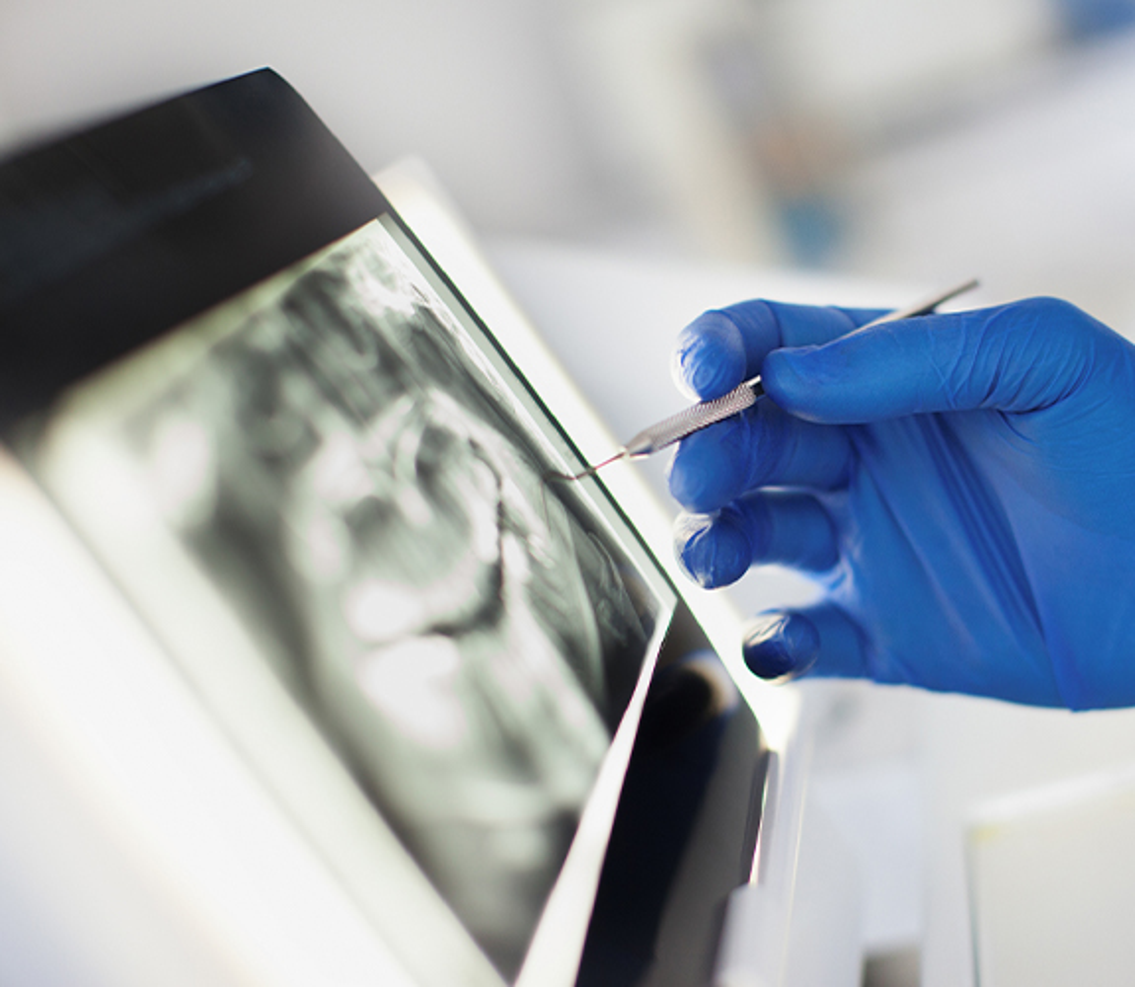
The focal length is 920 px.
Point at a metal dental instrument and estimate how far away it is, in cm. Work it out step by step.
Location: (739, 397)
Opposite edges: (557, 476), (976, 283)
Span in the image = √((976 − 557)² + (476 − 283)²) = 461 px
Real span ≈ 10.8 cm
Depth = focal length × real span / span in the image = 920 × 10.8 / 461 = 21.6 cm
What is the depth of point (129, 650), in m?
0.129
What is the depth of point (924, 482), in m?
0.267
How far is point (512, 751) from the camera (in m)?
0.166
